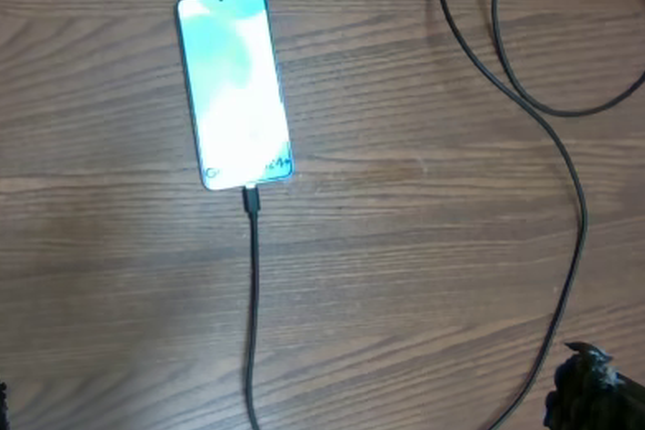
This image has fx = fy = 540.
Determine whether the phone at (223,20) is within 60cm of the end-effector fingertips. Yes
